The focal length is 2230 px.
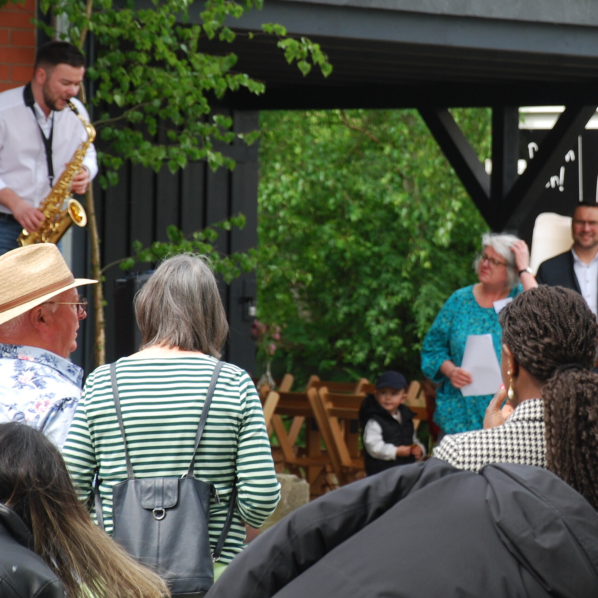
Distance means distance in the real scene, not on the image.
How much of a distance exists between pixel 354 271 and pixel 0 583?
1243 inches

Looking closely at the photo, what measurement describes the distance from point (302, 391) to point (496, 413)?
90.9 ft

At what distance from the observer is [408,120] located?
3404 cm

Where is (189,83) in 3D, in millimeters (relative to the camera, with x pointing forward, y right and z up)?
(11569, -571, 1120)

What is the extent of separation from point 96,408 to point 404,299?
28.2m

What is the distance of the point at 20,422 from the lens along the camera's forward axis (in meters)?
4.67

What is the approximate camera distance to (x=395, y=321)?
32.9m

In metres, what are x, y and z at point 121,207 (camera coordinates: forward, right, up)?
(16.80, -1.34, 0.69)

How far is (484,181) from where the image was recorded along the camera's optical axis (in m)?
16.9

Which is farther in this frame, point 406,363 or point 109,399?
point 406,363

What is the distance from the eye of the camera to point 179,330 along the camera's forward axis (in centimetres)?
563

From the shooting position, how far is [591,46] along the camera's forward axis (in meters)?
13.4

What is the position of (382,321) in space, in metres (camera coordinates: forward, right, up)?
(33.06, 1.24, -0.34)

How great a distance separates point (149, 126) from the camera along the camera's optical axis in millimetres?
11746

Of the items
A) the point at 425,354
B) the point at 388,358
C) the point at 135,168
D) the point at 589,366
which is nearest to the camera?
the point at 589,366

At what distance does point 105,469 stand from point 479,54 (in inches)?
346

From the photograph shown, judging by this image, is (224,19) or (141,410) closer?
(141,410)

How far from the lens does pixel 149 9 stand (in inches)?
456

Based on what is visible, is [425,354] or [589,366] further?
[425,354]

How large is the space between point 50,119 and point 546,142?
672 centimetres

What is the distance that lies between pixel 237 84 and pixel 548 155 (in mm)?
4749

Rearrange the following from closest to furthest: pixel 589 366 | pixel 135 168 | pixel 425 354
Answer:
1. pixel 589 366
2. pixel 425 354
3. pixel 135 168

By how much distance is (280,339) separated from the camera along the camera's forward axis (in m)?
35.2
